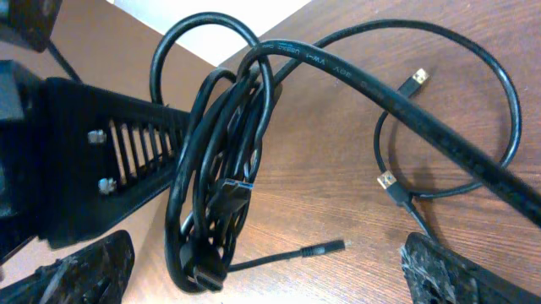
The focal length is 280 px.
Operator: How far to go forward till I'm level with the small connector at (395, 190) (centimetres)? Number only.
Robot: 13.9
Operator: How far left/right must the TCP travel to sit in line with the small connector at (395, 190) (centimetres)?
Robot: 11.4 right
